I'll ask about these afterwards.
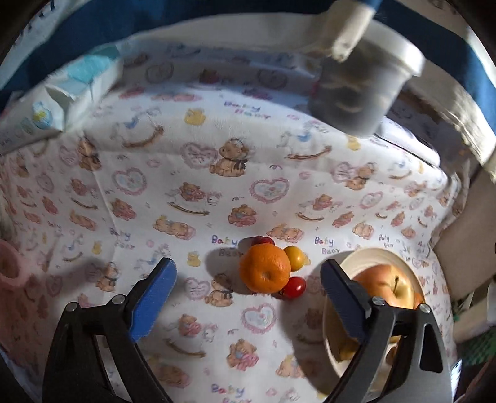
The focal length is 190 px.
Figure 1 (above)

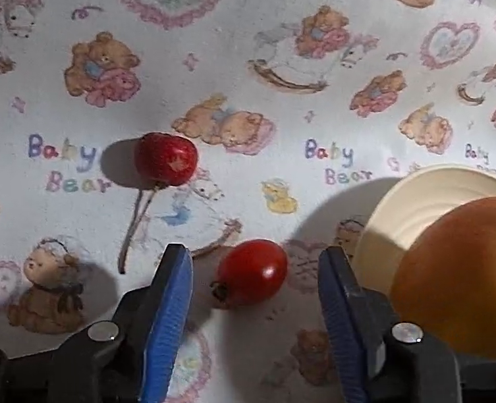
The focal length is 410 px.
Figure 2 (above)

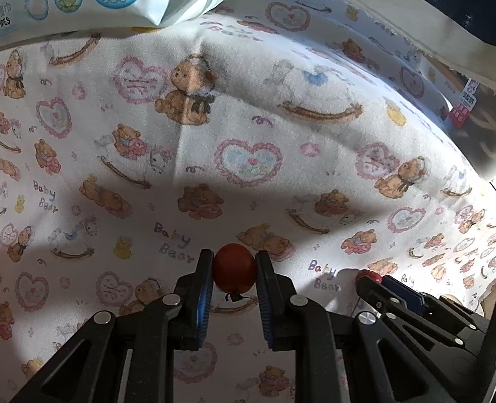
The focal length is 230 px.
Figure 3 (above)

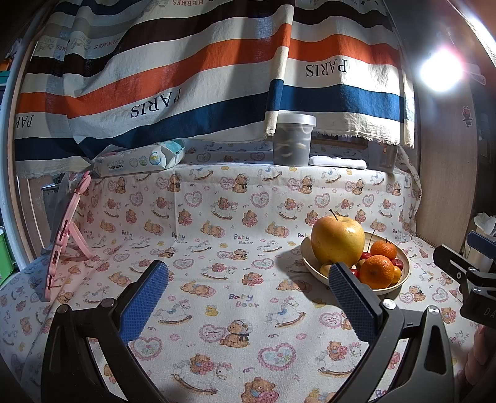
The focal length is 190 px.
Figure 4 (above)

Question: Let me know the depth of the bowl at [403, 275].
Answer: About 7.9 inches from the camera.

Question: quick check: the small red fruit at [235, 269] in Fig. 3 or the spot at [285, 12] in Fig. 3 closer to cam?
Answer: The small red fruit at [235, 269] in Fig. 3 is nearer the lens.

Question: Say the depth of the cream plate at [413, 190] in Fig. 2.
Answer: I'd estimate 7.2 inches.

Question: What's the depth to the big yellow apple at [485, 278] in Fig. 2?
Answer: About 4.1 inches from the camera.

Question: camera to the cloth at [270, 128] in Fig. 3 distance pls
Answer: Roughly 4.2 inches.

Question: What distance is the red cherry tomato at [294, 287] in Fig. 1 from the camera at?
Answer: 7.1 inches, roughly.

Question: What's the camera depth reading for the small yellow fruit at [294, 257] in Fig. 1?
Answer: That's 7.7 inches.

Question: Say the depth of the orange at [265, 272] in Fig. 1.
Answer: Somewhere near 6.5 inches.

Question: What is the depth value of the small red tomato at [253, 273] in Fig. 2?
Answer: That's 5.7 inches.

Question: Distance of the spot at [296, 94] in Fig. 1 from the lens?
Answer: About 7.3 inches.

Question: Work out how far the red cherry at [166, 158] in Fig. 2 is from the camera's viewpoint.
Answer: I'd estimate 6.1 inches.

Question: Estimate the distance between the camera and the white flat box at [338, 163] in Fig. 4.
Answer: The depth is 14.8 inches.

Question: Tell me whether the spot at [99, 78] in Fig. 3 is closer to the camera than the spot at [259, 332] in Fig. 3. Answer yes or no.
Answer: Yes

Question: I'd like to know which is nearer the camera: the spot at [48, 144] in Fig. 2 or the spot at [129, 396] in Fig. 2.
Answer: The spot at [129, 396] in Fig. 2 is the nearer one.

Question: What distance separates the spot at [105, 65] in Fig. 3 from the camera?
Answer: It's roughly 3.2 inches from the lens.

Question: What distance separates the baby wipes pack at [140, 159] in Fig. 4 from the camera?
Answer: Approximately 12.9 inches.

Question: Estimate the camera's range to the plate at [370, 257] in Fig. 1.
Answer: The depth is 8.4 inches.

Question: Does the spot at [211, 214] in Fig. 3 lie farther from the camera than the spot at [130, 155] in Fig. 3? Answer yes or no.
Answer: Yes

